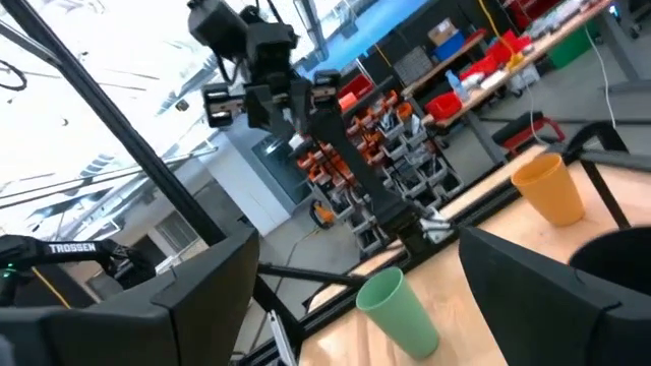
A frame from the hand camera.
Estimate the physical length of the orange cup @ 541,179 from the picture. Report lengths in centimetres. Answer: I'd put the orange cup @ 541,179 at 11.5 centimeters.
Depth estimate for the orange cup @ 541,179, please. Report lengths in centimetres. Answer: Roughly 50.7 centimeters from the viewpoint.
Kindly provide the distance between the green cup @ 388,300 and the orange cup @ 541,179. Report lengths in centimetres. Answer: Just about 30.4 centimeters.
